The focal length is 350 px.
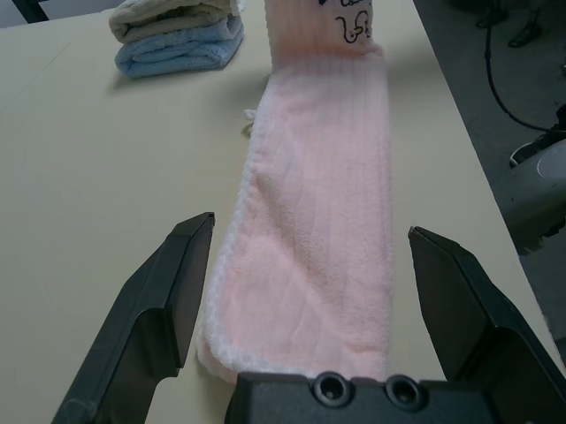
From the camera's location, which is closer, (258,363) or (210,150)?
(258,363)

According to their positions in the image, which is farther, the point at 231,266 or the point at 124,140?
the point at 124,140

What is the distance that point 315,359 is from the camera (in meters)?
0.175

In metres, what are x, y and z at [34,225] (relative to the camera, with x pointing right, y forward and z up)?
(-0.219, 0.304, -0.009)

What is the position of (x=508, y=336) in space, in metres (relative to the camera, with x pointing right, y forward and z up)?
(0.050, 0.077, -0.027)

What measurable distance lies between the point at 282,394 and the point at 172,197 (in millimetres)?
259

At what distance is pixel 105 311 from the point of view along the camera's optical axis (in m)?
0.229

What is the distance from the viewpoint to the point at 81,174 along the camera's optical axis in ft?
1.132

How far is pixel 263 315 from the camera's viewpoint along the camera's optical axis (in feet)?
0.641

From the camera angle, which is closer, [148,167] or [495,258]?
[495,258]

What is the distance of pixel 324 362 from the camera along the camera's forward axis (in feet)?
0.574

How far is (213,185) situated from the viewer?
29.8cm

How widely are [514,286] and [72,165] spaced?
396 millimetres

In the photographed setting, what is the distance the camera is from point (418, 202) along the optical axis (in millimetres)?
247

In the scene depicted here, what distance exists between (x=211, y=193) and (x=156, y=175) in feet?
0.228

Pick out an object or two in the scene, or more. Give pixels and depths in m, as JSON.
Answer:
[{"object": "strip", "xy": [318, 230], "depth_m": 0.232}]

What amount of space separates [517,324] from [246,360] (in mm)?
122

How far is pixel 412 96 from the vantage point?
0.335 metres
